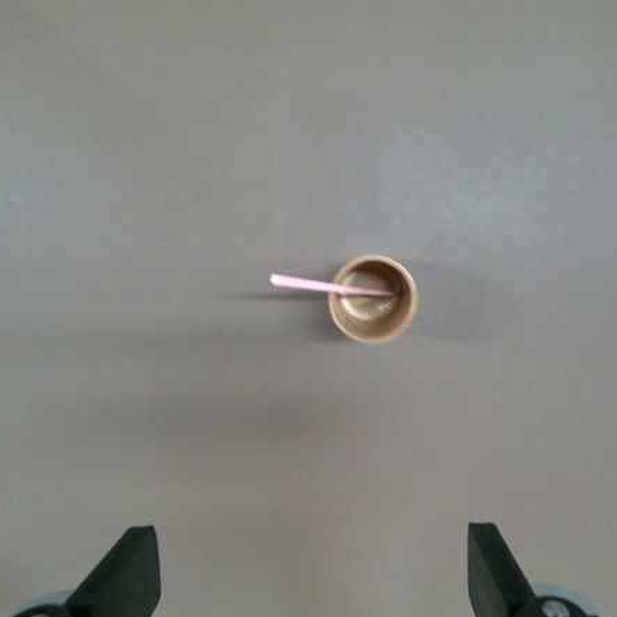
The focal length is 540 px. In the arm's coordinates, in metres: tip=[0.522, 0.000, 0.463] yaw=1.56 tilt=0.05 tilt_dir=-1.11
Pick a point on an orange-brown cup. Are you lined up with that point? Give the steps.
Orange-brown cup: at (368, 322)
Where the gripper would land: (353, 333)
Offset right in the image ≈ 0.017 m
Offset up in the image ≈ 0.016 m
Image right, in the arm's axes = (cos(yaw), sin(yaw)) = (cos(1.56), sin(1.56)) = (0.011, 1.000)
Image up, in the arm's axes = (-sin(yaw), cos(yaw)) = (-1.000, 0.011)
Move = offset right * image right + offset up * image up = 0.017 * (0.011, 1.000) + 0.016 * (-1.000, 0.011) = (-0.016, 0.017) m
Target = tip + move = (0.522, 0.000) + (-0.016, 0.017) = (0.506, 0.017) m
Distance to move = sqrt((-0.016)^2 + 0.017^2) = 0.023 m
Lined up (within 0.02 m)? 0.023 >= 0.02, so no
